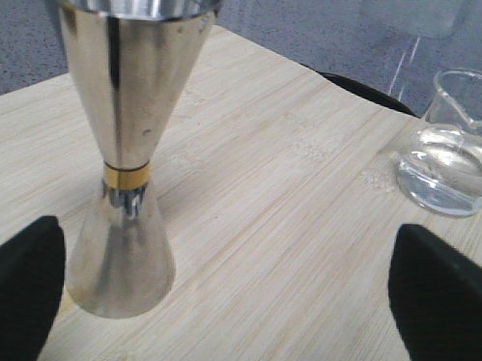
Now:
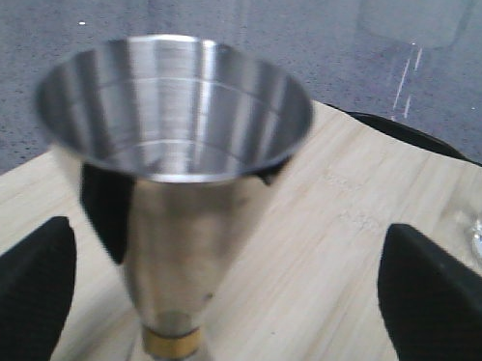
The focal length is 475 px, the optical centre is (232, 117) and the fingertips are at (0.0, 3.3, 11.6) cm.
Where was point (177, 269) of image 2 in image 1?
[123, 100]
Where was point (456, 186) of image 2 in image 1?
[397, 133]
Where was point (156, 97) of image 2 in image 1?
out of view
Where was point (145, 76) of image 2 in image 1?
out of view
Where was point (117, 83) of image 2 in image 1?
out of view
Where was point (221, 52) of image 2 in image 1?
out of view
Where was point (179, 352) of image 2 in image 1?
[127, 184]
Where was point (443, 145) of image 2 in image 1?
[393, 101]
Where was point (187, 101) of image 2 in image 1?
[144, 3]
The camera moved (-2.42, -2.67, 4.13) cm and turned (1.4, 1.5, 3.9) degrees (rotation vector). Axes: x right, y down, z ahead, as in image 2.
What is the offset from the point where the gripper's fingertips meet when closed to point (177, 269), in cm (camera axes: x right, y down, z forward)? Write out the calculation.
In image 1: (123, 100)
Lens distortion: small
Without the rotation = (123, 100) rotated by (-1.4, -1.5, -3.9) degrees = (109, 119)
Disparity in y = 119 - 269 = -150 px
Pixels from centre = 119 - 117 = 2 px
Depth = (focal length × move down - pixels from centre × move ahead) / disparity = (475 × (-2.67) - 2 × 4.13) / (-150) = (-1268.25 - 8.26) / (-150) = -1276.51 / (-150) = 8.5 cm
Right of the camera = (x - centre x) × depth / focal length = (177 - 232) × 8.5 / 475 = -1.0 cm
Down from the camera = (y - centre y) × depth / focal length = (269 - 117) × 8.5 / 475 = 2.7 cm
From the fingertips = (right, down, depth) - fingertips = (-1.0, 2.7, 8.5) - (0.0, 3.3, 11.6) = (-1.0, -0.6, -3.1) cm
Between the fingers? maybe
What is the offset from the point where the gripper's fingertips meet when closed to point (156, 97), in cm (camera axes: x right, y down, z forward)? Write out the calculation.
In image 1: out of view, so can't triangulate
Estimated depth ≈ 10.4 cm
Right of the camera = (x - centre x) × depth / focal length = (156 - 232) × 10.4 / 475 = -1.7 cm
Down from the camera = (y - centre y) × depth / focal length = (97 - 117) × 10.4 / 475 = -0.4 cm
From the fingertips = (right, down, depth) - fingertips = (-1.7, -0.4, 10.4) - (0.0, 3.3, 11.6) = (-1.7, -3.7, -1.2) cm
Between the fingers? no
